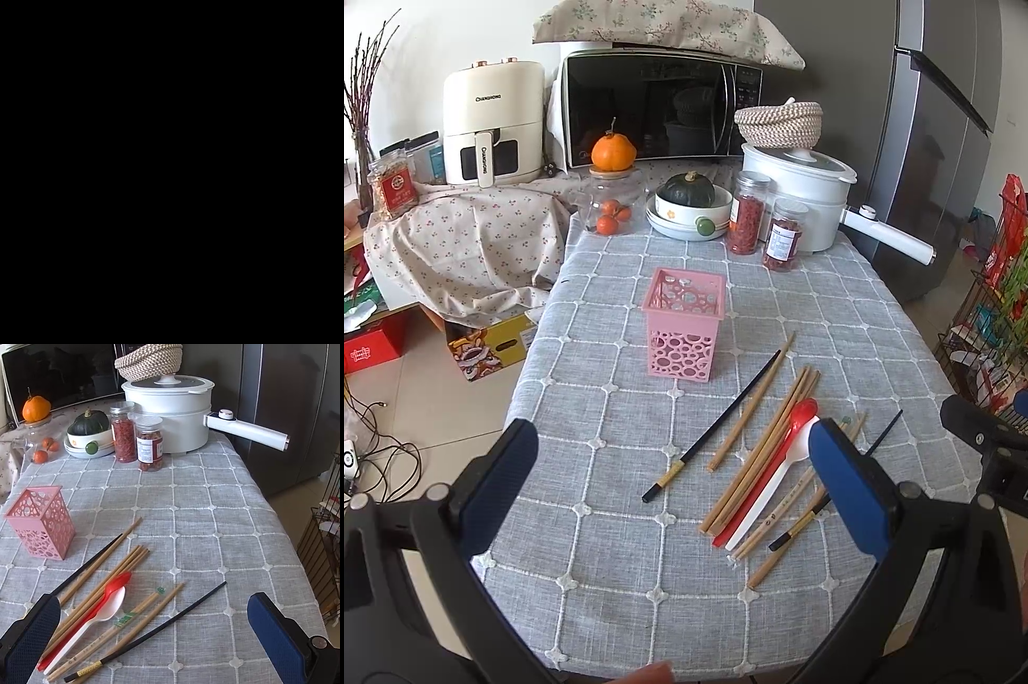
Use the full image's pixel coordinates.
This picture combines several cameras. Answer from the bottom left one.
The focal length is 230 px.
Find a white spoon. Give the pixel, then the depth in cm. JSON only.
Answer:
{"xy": [98, 616], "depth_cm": 25.8}

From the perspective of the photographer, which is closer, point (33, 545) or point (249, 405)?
point (33, 545)

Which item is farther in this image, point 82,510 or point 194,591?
point 82,510

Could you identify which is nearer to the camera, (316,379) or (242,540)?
(242,540)

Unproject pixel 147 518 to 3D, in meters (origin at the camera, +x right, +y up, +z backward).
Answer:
(-0.040, -0.009, -0.406)

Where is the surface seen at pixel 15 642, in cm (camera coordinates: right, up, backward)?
(-5.5, -4.5, -5.7)

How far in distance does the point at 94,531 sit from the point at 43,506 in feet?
0.331

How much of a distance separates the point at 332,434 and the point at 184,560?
110.4 centimetres

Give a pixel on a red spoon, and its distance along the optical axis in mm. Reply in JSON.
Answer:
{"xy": [113, 590], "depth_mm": 277}

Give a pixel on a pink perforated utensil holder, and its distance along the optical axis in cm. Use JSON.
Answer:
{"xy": [41, 522], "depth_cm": 27.3}

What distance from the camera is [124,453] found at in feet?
1.742

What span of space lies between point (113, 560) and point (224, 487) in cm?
27.3

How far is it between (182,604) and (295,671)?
0.773 feet

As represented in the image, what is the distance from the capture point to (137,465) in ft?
1.775

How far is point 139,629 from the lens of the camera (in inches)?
9.89

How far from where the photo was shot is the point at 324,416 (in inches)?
30.02

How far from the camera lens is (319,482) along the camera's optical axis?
1.059 meters

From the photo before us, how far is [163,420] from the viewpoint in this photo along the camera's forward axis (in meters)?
0.486

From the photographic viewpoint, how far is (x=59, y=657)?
0.695ft

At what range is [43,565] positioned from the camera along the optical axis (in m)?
0.325
